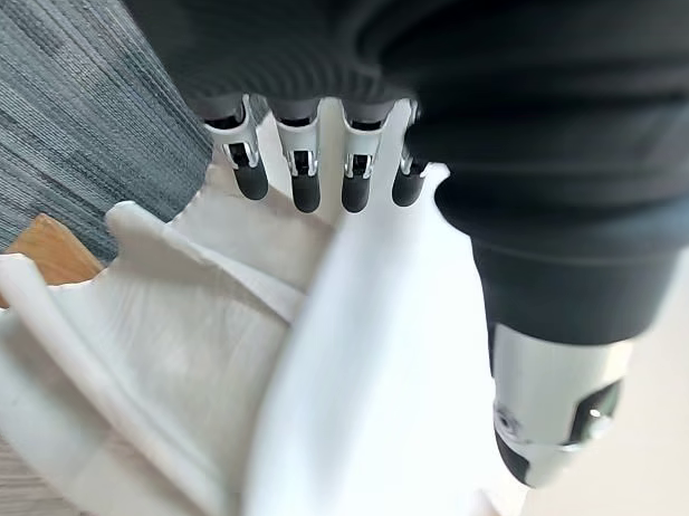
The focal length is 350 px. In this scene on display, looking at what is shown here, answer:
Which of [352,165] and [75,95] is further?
[75,95]

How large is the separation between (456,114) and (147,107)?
0.688 m

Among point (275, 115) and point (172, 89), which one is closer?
point (275, 115)

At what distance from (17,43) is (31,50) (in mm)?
16

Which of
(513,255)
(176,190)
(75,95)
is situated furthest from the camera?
(176,190)

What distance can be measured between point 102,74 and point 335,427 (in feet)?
1.969

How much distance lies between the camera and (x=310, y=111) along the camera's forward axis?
128 mm

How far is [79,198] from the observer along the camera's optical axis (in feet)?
1.890

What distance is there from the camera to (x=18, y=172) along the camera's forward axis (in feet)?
1.640

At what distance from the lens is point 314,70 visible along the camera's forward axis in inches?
2.63

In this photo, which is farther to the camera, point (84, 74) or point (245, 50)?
point (84, 74)

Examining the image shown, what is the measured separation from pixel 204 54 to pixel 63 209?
0.642 m

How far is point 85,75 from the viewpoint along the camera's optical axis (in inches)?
20.61

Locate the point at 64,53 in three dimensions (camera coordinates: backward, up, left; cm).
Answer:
(-49.4, 27.2, 37.3)

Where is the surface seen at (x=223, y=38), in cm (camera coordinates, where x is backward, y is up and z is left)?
(-6.4, 3.8, 2.1)

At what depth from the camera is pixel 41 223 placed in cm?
53.6

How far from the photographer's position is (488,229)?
60mm

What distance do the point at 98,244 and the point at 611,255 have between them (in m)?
0.744

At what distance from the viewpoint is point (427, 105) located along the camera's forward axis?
58 millimetres

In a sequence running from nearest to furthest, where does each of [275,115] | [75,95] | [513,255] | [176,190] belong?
[513,255] → [275,115] → [75,95] → [176,190]

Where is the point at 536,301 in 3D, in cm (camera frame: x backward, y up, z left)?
(-6.1, -0.8, -3.4)

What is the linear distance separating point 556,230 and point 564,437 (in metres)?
0.049

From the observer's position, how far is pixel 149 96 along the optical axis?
60.4cm
